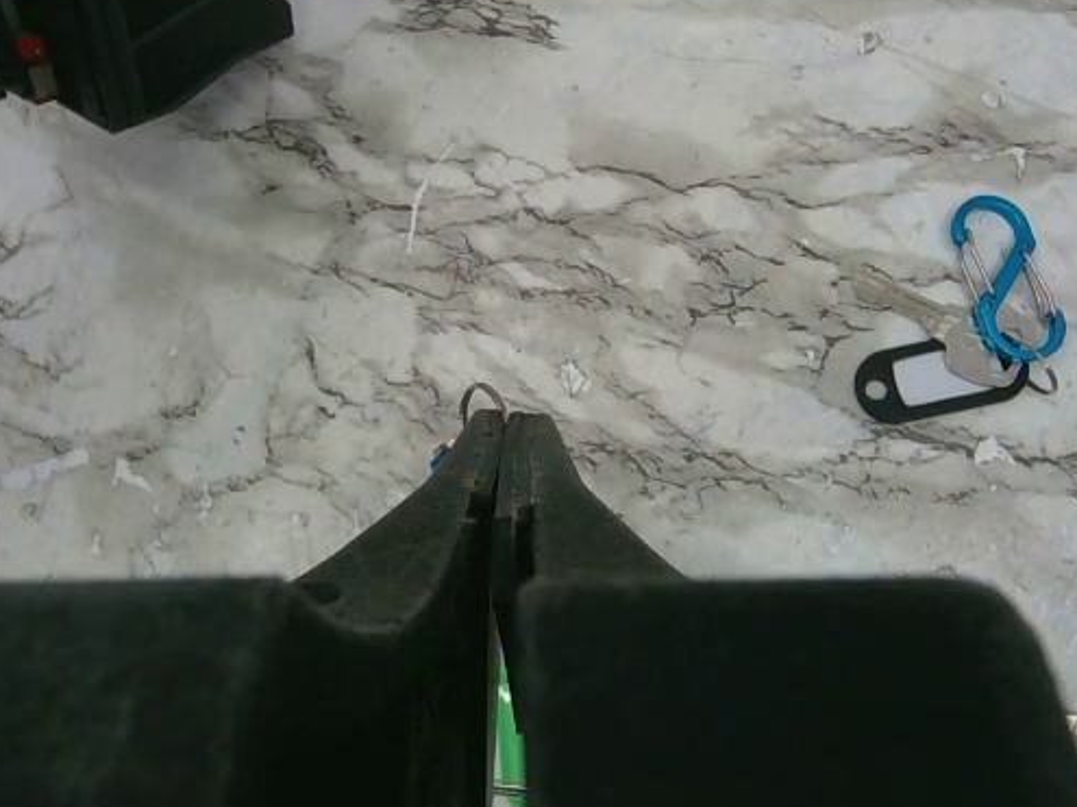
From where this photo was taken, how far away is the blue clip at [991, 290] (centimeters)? 24.3 cm
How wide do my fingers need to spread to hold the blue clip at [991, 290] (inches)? 0.8 in
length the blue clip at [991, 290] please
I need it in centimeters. 5.1 cm
